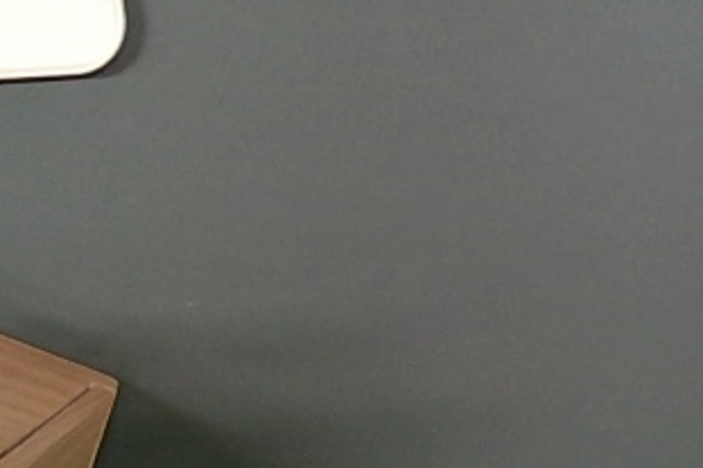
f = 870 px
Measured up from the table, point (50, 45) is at 0.0 cm.
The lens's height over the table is 56.0 cm.
